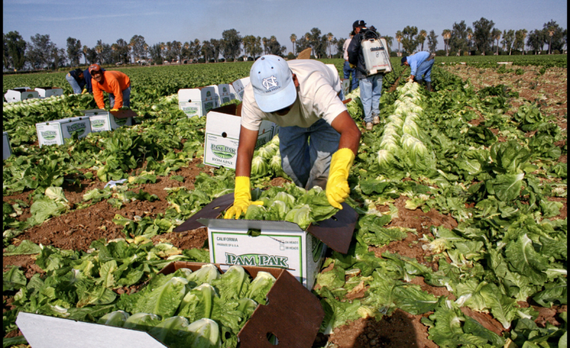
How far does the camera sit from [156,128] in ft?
29.4

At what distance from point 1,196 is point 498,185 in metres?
5.02

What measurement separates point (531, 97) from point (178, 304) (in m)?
14.9

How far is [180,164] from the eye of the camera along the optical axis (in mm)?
6719

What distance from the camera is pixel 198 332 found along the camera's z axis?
1979mm

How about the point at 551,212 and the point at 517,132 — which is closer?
the point at 551,212

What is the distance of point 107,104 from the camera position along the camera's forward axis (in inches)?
490

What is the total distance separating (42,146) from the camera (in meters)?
7.91

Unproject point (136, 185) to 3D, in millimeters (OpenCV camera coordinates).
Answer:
(-2497, 193, 5711)

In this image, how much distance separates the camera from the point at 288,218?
8.92 ft

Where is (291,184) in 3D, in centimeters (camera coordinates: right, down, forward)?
(6, 11, 338)

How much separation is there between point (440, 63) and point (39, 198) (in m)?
45.0

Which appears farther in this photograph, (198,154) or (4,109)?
(4,109)

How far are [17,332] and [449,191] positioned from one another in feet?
16.5

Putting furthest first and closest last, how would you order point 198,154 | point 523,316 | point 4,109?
1. point 4,109
2. point 198,154
3. point 523,316

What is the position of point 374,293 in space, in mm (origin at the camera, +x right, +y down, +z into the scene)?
(755, 1012, 2875)

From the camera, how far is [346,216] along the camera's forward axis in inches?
128

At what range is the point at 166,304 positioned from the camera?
2.20m

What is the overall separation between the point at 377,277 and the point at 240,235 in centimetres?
129

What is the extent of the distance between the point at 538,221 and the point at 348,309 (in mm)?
2573

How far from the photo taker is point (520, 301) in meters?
2.79

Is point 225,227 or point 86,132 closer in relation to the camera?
point 225,227

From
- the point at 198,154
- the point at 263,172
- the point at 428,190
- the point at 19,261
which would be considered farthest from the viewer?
the point at 198,154
